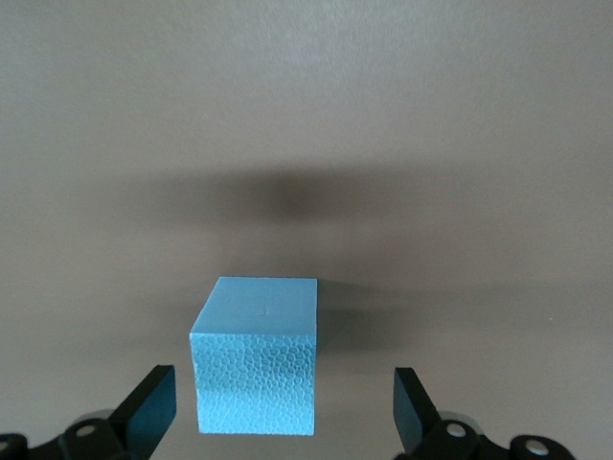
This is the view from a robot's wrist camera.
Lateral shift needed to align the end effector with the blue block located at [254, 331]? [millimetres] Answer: 15 mm to the left
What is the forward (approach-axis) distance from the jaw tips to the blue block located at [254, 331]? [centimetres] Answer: 1 cm
